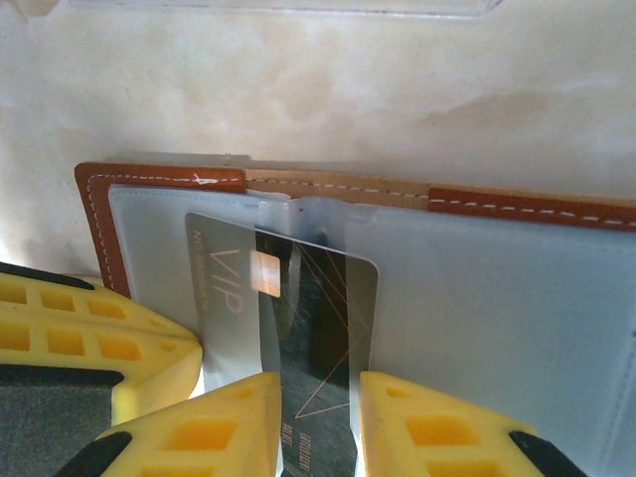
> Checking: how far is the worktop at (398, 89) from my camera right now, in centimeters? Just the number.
7.6
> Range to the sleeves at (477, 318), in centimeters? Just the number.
7.6
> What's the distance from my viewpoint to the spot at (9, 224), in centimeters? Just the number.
14.8
